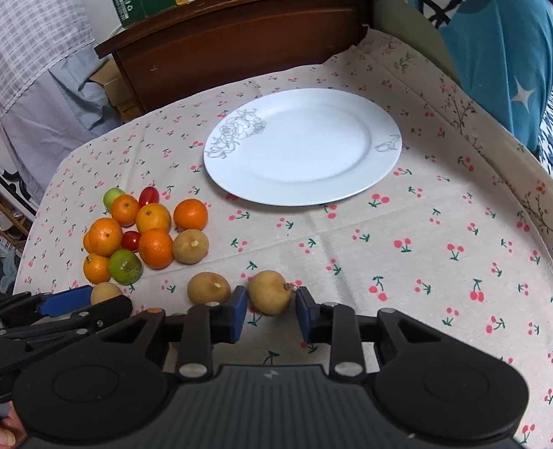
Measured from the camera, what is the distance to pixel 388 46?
276 mm

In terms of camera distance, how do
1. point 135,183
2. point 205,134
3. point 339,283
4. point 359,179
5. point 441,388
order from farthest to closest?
point 205,134
point 135,183
point 359,179
point 339,283
point 441,388

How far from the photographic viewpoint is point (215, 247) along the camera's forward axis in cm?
21.0

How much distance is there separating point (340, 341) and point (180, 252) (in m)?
0.15

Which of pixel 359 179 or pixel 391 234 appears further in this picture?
pixel 359 179

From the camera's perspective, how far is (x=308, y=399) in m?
0.05

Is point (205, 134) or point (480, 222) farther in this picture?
point (205, 134)

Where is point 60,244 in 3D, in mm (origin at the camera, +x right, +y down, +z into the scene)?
(-275, 24, 253)

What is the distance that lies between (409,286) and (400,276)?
0.39 inches

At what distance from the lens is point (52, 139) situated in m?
0.48

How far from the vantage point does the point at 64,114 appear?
45.7 centimetres

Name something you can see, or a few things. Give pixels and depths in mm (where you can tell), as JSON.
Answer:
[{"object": "pale checked curtain", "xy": [36, 63]}, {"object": "cherry-print tabletop", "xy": [433, 240], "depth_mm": 176}]

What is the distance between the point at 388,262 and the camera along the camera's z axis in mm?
174

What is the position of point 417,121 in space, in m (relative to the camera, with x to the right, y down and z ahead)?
(0.160, -0.117, 0.253)

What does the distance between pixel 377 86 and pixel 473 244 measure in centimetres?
24.4

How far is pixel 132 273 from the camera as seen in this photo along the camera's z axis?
0.19 meters

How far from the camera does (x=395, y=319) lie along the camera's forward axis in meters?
0.08

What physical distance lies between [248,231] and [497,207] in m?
0.22
